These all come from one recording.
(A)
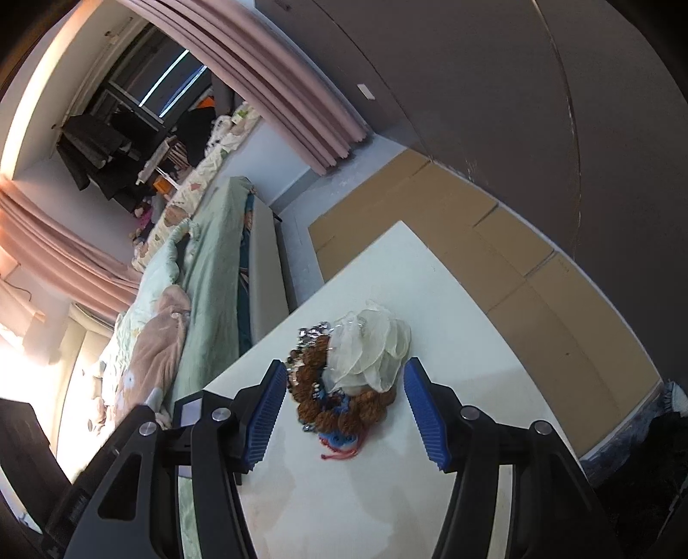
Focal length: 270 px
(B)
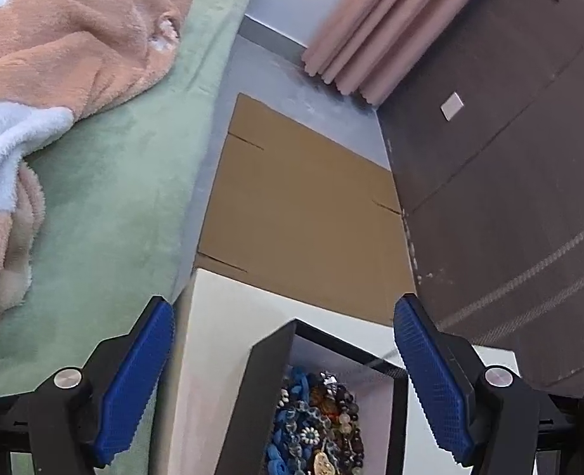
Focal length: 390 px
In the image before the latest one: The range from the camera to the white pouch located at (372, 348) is 19.2 cm.
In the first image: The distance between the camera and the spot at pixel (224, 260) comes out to 80.3 cm.
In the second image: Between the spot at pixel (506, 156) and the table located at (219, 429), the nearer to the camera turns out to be the table located at (219, 429).
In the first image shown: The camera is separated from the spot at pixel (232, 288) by 74.1 cm.
